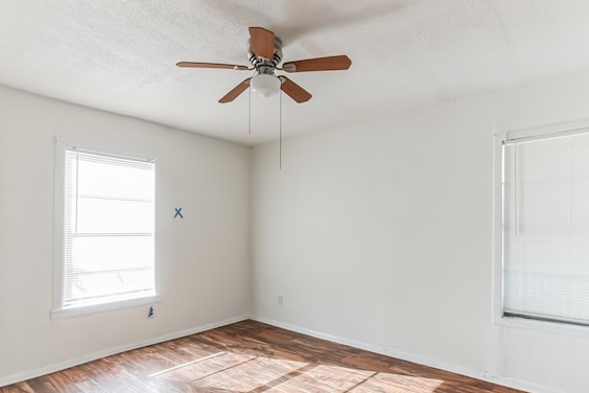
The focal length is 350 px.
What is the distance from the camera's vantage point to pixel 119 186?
3.84 meters

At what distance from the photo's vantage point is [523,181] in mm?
3139

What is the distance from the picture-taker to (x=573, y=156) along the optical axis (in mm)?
2936

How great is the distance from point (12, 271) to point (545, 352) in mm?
4691

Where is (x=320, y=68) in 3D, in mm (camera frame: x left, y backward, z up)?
(-157, -2200, 799)

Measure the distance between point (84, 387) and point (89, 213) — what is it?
165cm

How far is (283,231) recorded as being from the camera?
492 cm

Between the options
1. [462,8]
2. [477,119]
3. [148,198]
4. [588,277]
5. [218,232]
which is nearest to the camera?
[462,8]

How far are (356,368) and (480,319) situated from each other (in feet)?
4.13

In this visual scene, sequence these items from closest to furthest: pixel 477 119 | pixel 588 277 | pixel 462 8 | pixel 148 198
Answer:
pixel 462 8 < pixel 588 277 < pixel 477 119 < pixel 148 198

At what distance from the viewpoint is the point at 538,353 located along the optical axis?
9.73 ft

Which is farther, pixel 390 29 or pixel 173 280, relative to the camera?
pixel 173 280

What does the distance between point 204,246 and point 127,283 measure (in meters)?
1.10

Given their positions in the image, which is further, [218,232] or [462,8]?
[218,232]

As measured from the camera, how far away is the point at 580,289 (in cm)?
284

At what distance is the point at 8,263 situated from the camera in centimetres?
301

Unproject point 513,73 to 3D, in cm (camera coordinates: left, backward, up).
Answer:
(-179, -294, 100)

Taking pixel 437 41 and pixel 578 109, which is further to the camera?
pixel 578 109

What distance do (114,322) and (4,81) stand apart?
8.34 ft

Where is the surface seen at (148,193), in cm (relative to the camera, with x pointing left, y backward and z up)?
(176, -413, 3)

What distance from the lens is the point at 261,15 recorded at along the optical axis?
206cm

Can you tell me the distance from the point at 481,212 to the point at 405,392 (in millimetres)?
1749

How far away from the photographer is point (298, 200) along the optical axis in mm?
4766
